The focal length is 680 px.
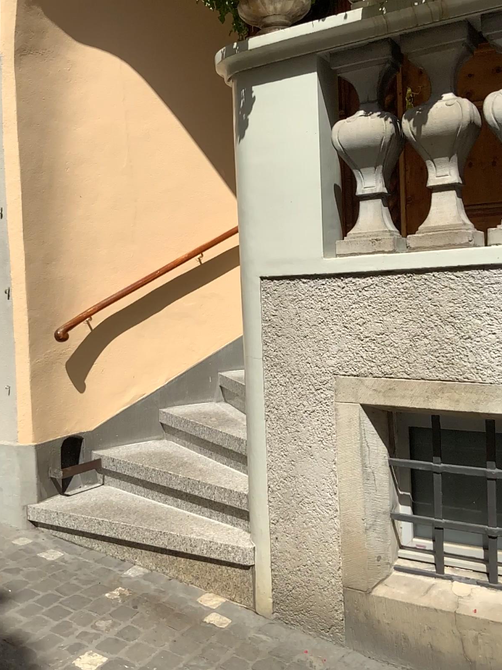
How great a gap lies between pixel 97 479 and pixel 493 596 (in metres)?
2.24

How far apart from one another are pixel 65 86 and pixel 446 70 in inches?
87.3

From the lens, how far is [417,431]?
2651 mm

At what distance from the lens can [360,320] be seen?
8.24ft

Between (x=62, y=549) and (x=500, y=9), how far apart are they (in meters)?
2.93

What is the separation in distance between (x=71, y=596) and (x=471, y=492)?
1674 mm

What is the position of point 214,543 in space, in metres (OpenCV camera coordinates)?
(-0.16, 0.89, 2.93)

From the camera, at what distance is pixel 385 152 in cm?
246

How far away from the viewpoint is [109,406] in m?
3.92

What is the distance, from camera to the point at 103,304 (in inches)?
152

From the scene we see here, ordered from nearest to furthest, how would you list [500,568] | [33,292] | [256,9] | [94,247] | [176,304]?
[500,568], [256,9], [33,292], [94,247], [176,304]

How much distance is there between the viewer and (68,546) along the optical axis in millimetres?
3337

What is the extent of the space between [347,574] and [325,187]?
148 centimetres

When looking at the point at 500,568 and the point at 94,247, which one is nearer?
the point at 500,568

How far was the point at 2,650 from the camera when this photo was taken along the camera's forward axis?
8.16 ft

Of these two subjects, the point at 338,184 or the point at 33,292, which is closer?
the point at 338,184

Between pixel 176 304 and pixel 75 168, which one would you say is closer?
pixel 75 168

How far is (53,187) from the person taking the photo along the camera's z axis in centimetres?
366

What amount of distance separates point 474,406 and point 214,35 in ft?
9.75

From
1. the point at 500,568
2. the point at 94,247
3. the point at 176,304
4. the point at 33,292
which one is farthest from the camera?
the point at 176,304

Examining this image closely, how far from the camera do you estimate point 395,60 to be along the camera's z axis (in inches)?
95.1

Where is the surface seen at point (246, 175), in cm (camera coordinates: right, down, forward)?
(-2, -65, 273)

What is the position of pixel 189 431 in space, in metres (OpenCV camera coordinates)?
(-0.32, 0.50, 3.53)
